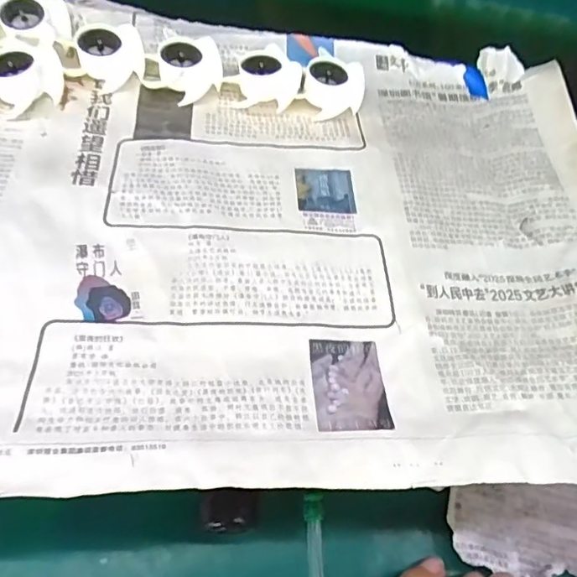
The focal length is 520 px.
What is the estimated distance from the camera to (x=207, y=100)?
29.3cm

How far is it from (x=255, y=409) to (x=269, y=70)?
195mm

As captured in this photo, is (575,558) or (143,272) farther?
(575,558)

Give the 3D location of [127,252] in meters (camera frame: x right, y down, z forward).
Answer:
(-0.072, -0.016, 0.231)

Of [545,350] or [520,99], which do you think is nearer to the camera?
[545,350]

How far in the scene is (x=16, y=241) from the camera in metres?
0.22

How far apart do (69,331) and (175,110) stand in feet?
0.47

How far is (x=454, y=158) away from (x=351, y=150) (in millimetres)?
59

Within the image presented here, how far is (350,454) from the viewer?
0.18m

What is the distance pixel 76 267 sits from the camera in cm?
22.2

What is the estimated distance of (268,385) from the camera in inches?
8.00

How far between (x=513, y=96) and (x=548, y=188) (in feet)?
0.25

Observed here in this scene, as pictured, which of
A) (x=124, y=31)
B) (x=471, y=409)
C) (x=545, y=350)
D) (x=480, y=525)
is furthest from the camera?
(x=124, y=31)

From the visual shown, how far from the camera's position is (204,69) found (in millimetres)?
292

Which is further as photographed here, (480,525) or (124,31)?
(124,31)

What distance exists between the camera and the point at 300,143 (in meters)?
0.28

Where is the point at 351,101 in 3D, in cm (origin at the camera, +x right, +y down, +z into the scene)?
(3.7, -10.9, 30.1)

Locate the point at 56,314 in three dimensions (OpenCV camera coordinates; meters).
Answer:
(-0.094, 0.010, 0.209)

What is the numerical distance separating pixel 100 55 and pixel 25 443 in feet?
0.70

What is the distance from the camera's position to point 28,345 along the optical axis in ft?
0.66

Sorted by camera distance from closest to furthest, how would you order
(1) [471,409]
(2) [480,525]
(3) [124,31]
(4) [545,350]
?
(1) [471,409], (4) [545,350], (2) [480,525], (3) [124,31]

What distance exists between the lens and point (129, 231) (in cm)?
23.5

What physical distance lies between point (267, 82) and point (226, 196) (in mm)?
84
